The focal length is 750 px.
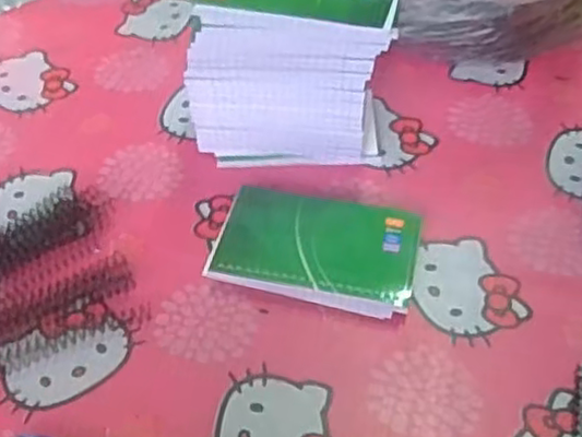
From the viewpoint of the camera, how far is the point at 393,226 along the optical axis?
0.540m

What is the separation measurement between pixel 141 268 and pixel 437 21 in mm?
321

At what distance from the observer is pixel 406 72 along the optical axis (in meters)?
0.672

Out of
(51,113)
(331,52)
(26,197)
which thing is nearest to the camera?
(331,52)

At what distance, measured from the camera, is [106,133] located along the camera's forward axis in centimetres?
62.9

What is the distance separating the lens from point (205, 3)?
0.492 metres

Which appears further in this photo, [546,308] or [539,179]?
[539,179]

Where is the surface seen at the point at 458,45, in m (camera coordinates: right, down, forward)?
(0.145, -0.150, 0.653)

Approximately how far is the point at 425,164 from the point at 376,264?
124 mm

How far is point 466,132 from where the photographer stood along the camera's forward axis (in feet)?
2.065

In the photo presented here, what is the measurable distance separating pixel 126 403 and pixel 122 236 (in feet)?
0.431

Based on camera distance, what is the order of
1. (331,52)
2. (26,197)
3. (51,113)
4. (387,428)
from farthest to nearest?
(51,113) > (26,197) > (331,52) > (387,428)

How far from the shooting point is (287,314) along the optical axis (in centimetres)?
51.1

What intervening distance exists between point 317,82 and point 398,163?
0.106 m

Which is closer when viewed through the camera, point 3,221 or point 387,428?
point 387,428

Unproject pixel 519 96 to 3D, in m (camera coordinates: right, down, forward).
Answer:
(0.199, -0.106, 0.660)

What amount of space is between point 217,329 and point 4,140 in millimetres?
268

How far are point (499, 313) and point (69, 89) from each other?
0.417 m

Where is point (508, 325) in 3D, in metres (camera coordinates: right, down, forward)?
(0.144, 0.071, 0.508)

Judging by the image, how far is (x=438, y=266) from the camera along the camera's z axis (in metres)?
0.538

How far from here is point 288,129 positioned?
58.2cm

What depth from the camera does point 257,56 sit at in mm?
524
